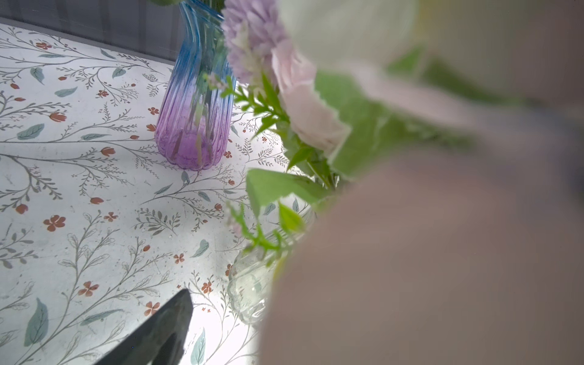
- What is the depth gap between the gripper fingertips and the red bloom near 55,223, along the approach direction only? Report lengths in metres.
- 0.121m
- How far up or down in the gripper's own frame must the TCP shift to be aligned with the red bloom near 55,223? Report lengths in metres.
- 0.049m down
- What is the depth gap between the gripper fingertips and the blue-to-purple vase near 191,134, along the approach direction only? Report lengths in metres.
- 0.226m
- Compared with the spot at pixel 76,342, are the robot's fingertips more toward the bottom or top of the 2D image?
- top
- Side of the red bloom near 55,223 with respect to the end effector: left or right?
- left
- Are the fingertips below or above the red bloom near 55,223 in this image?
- below
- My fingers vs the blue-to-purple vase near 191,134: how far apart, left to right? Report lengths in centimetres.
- 13.8cm to the left
